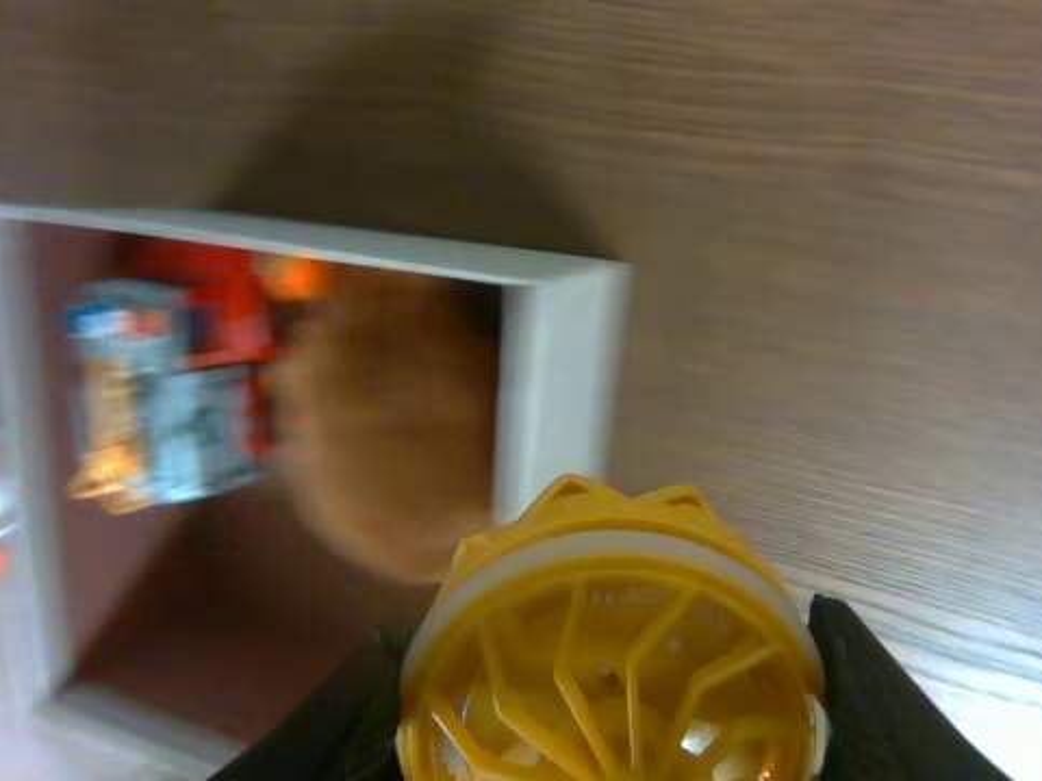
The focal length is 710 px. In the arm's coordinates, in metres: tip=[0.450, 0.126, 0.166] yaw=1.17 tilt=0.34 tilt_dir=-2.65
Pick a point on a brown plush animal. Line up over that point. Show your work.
Brown plush animal: pixel (387, 367)
Spot straight below the gripper: (580, 646)
Offset right in the image: about -0.099 m
Offset up in the image: about 0.011 m
Image right, in the arm's axes = (cos(yaw), sin(yaw)) = (cos(1.17), sin(1.17)) = (0.390, 0.921)
Image up, in the arm's axes = (-sin(yaw), cos(yaw)) = (-0.921, 0.390)
Move = offset right * image right + offset up * image up = -0.099 * (0.390, 0.921) + 0.011 * (-0.921, 0.390) = (-0.049, -0.087) m
Target = tip + move = (0.450, 0.126) + (-0.049, -0.087) = (0.401, 0.039) m
Length of the move = sqrt((-0.049)^2 + (-0.087)^2) = 0.100 m
Lined up before moving (within 0.02 m)? 0.100 >= 0.02, so no
